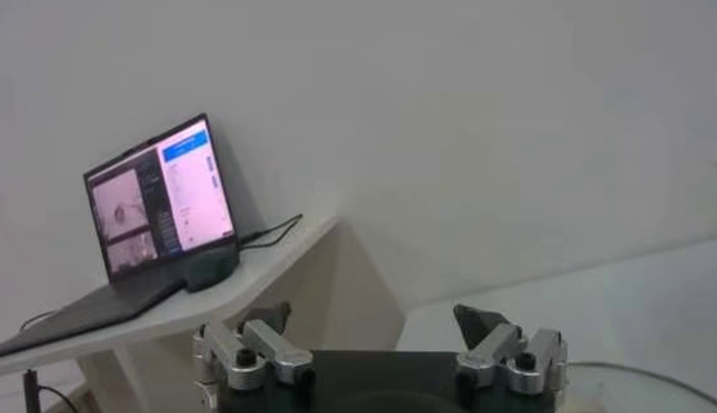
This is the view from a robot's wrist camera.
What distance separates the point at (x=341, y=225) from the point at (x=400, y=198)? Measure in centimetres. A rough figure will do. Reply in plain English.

Just about 12cm.

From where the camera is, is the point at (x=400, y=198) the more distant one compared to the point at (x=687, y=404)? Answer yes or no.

yes

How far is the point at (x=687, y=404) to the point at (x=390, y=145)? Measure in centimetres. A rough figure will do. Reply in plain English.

My estimate is 49cm.

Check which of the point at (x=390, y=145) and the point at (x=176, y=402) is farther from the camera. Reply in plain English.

The point at (x=176, y=402) is further.

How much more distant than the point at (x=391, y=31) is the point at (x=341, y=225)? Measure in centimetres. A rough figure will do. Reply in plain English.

by 11cm

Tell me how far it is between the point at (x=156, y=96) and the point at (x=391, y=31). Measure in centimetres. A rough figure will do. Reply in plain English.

About 47cm, straight-line.

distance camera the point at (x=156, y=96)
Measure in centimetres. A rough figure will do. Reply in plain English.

Looks like 81cm.

